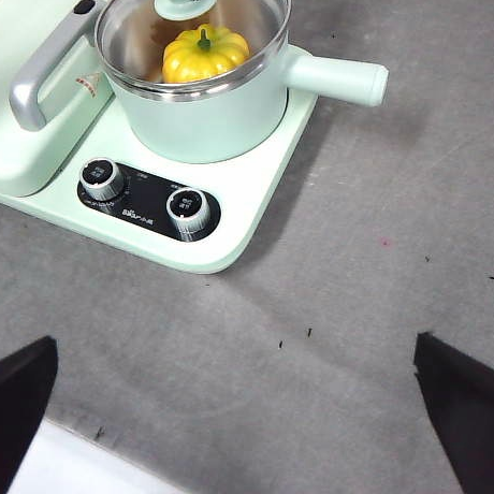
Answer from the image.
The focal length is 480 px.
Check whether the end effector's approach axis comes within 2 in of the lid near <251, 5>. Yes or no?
No.
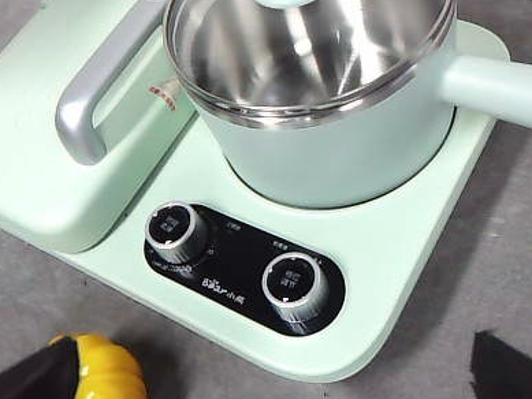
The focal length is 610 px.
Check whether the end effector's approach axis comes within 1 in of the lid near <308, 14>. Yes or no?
No.
